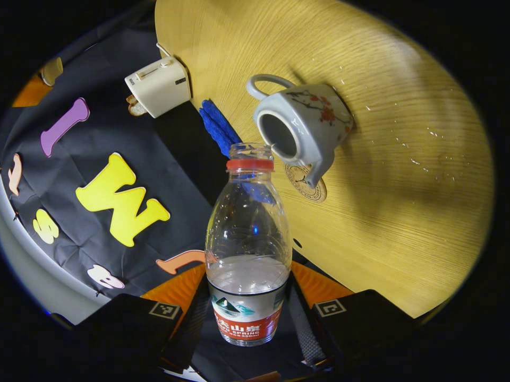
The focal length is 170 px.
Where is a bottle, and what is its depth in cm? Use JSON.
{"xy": [248, 251], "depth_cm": 9.1}
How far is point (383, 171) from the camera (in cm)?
11.0
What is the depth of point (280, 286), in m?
0.093
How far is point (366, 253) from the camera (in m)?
0.213
